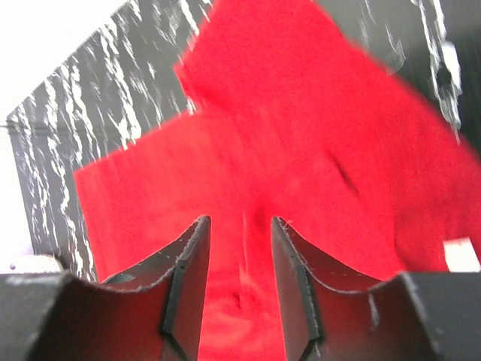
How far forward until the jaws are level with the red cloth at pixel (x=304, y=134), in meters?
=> Around 0.168 m to go.
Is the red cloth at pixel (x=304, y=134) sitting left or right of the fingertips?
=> Looks like right.
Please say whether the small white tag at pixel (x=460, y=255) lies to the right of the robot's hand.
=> Yes
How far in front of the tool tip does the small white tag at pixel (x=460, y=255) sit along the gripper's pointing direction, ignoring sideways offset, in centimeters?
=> Something like 3.5 cm.
